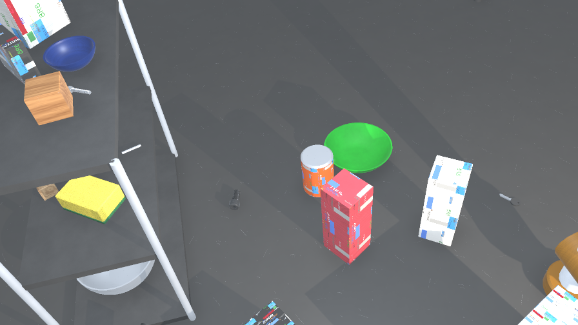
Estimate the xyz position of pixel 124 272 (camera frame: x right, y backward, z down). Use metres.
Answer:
(-0.353, -1.089, 0.236)

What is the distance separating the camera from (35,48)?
892 millimetres

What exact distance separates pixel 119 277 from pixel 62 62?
474mm

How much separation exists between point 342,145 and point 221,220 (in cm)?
36.2

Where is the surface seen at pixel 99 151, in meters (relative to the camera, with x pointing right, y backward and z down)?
(-0.260, -0.699, -0.015)

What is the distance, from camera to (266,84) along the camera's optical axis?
150.9cm

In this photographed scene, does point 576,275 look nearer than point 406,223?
Yes

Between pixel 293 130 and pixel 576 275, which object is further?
pixel 293 130

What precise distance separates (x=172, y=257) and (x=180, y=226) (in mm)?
84

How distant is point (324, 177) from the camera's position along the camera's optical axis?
1150 mm

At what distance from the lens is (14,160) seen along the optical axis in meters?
0.701

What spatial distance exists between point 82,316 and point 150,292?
0.141 m

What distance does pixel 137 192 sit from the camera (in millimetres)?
944

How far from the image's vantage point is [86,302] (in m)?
1.052

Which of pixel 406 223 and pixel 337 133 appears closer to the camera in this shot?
pixel 406 223

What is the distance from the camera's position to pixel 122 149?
1.026m

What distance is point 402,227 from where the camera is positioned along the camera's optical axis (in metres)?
1.126
